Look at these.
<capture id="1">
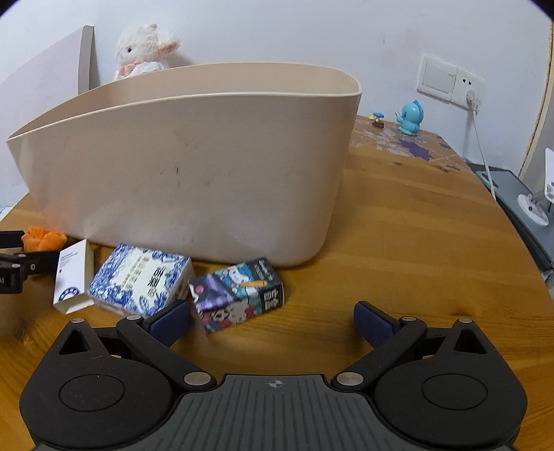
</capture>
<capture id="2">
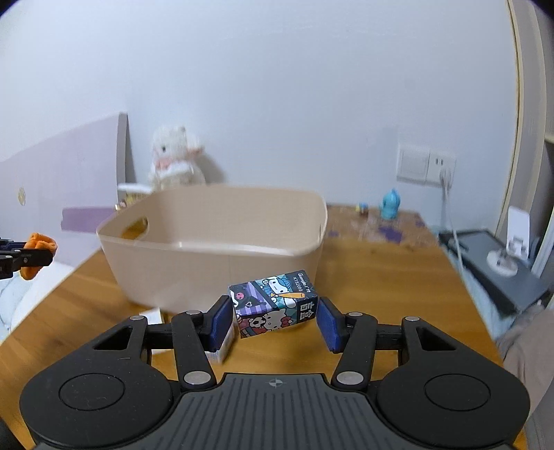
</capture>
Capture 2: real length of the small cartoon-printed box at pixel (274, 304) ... 4.4 cm
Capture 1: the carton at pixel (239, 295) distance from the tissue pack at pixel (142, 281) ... 6.2 cm
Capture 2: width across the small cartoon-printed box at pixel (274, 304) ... 2.9 cm
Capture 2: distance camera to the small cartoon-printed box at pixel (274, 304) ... 12.9 cm
